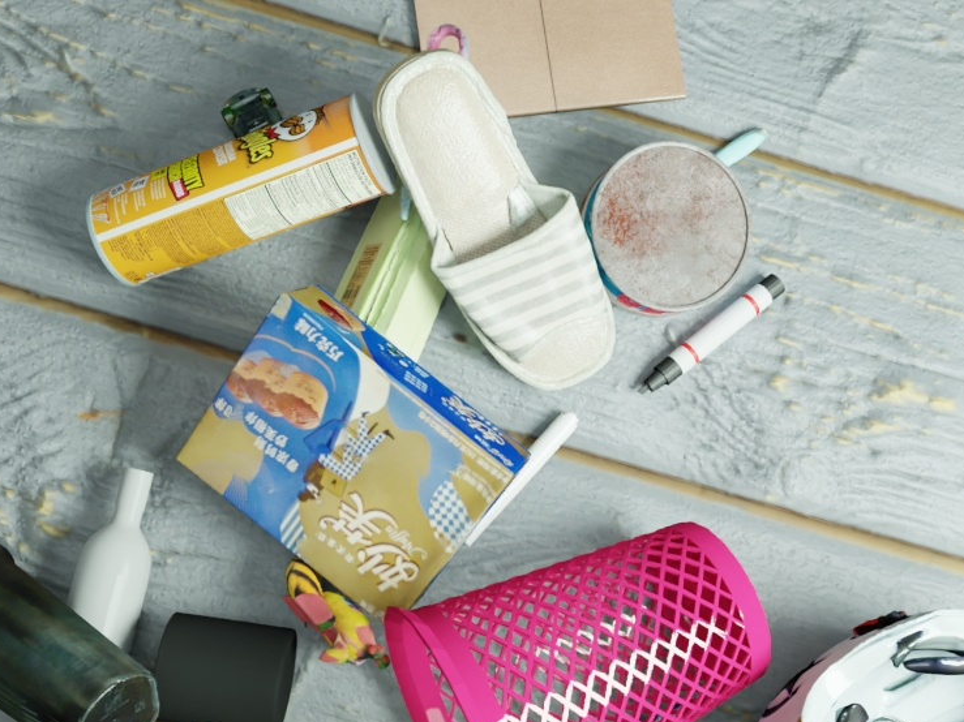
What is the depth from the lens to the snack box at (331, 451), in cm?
86.6
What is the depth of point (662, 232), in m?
0.909
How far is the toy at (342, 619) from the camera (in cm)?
87.6
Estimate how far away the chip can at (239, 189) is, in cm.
88.0
